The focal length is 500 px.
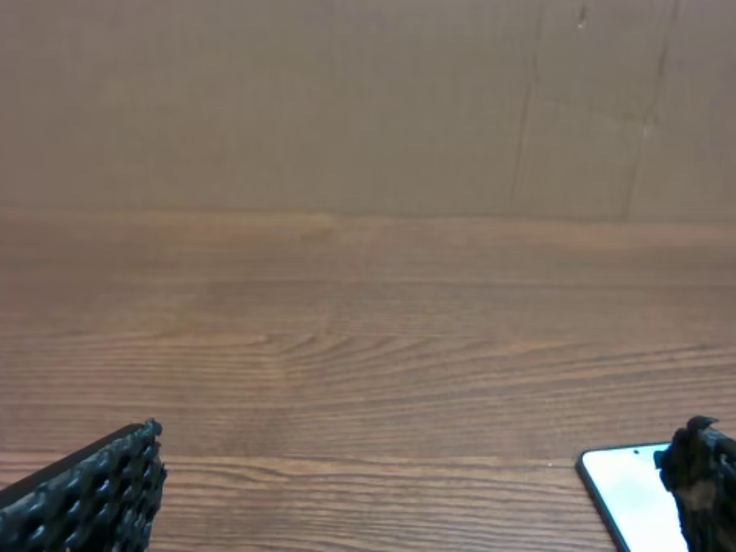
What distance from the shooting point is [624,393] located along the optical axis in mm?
349

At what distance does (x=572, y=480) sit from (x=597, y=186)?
422 millimetres

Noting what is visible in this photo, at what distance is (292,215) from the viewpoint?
623 mm

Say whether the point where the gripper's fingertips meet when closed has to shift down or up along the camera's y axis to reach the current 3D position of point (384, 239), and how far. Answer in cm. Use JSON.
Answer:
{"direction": "up", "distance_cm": 7.4}

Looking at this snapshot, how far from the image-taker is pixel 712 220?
0.610 m

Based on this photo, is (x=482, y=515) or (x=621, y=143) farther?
(x=621, y=143)

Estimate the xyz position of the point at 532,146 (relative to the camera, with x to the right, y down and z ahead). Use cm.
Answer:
(19.7, -15.4, 58.3)

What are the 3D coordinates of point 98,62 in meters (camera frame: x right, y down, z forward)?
(-0.298, -0.237, 0.569)

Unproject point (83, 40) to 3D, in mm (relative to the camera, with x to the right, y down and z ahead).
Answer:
(-309, -256, 559)

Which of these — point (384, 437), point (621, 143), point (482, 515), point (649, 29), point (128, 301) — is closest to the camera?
point (482, 515)

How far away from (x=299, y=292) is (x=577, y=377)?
0.826 feet

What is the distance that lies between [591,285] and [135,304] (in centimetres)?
42.5

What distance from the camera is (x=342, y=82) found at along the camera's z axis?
0.563 m

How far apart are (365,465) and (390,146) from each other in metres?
0.397

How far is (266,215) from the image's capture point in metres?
0.622

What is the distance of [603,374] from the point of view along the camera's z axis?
0.366 metres

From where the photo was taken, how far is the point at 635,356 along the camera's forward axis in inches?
15.15

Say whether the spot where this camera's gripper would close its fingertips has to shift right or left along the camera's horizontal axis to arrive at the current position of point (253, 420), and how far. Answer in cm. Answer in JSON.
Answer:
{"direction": "left", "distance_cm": 8.0}

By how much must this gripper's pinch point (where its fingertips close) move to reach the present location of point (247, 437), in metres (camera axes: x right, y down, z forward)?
(-0.081, 0.069, 0.225)

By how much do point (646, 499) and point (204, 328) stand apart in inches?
13.31

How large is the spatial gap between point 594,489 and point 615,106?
452mm

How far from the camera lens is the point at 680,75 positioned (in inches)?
21.12

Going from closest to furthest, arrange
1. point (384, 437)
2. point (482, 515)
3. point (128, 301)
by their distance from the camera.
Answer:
point (482, 515)
point (384, 437)
point (128, 301)

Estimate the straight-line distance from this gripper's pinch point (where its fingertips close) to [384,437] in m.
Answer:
0.234

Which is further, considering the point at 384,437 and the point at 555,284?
the point at 555,284

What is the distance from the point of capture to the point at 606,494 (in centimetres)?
27.3
